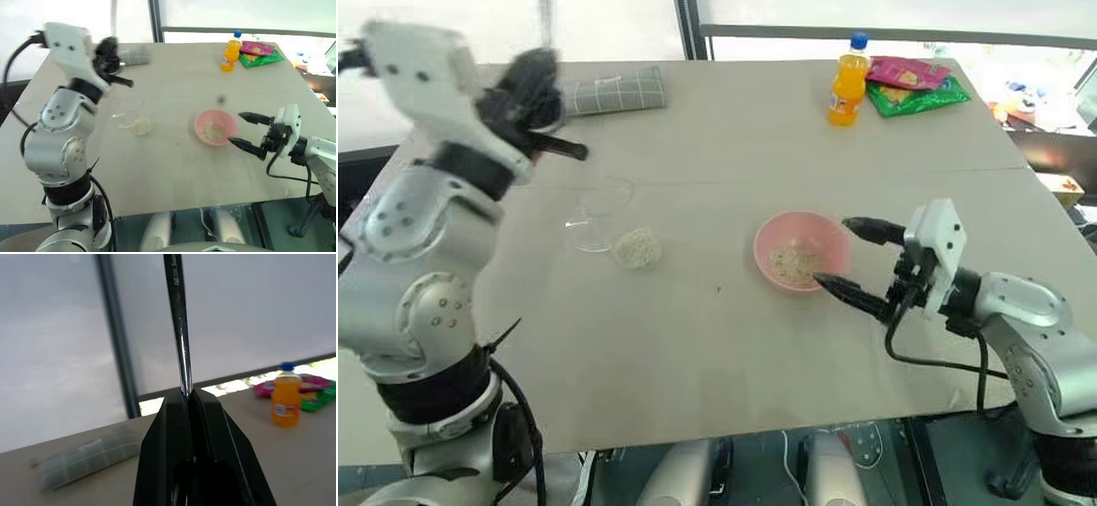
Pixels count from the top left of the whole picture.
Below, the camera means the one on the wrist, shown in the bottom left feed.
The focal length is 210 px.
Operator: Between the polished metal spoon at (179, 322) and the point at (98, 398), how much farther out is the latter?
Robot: 70.2 cm
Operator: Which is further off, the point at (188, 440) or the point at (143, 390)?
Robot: the point at (143, 390)
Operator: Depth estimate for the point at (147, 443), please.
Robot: 6.5 cm
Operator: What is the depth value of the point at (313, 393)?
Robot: 59.8 cm
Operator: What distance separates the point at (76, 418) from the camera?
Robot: 76.8 cm
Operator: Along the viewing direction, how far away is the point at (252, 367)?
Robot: 94.6 cm
